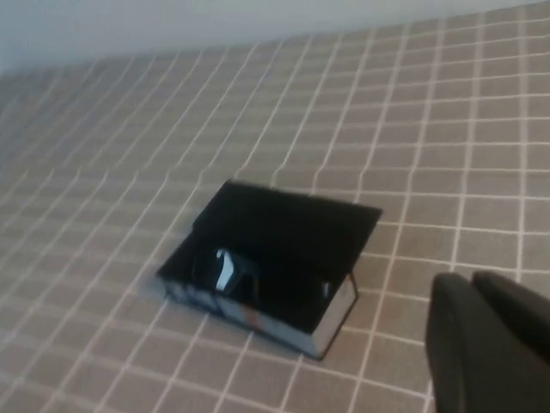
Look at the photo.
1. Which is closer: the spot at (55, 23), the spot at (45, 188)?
The spot at (45, 188).
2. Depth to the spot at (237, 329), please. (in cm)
Roughly 44.2 cm.
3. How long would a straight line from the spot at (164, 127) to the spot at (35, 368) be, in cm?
Roughly 39.6 cm.
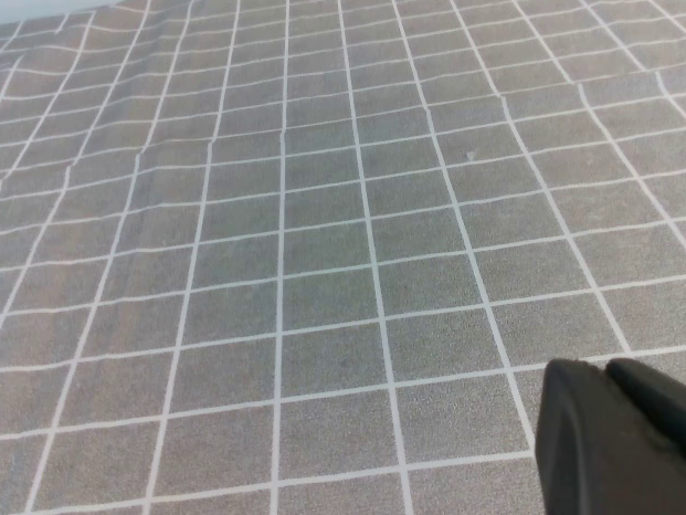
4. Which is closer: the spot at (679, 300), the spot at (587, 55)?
The spot at (679, 300).
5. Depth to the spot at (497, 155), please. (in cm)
Roughly 44.6 cm.
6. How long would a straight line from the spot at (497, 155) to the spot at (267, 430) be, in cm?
Roughly 24.4 cm.
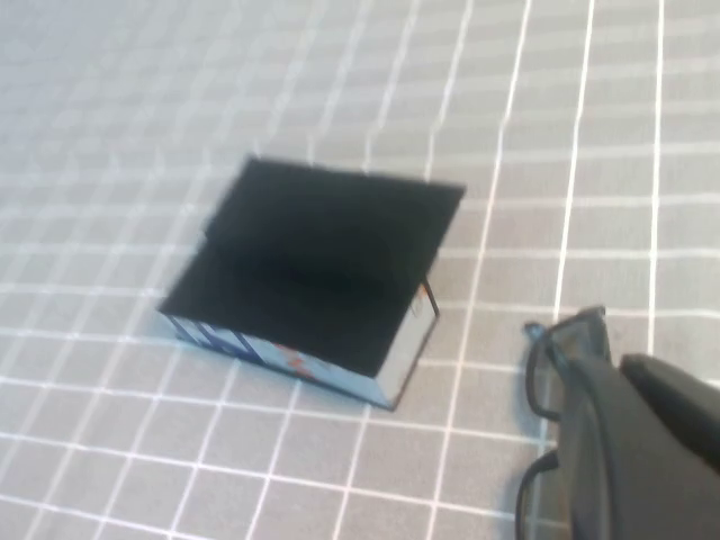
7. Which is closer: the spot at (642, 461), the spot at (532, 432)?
The spot at (642, 461).
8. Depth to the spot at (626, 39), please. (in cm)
Roughly 49.5 cm.
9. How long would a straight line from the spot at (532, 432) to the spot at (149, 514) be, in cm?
Roughly 22.2 cm.
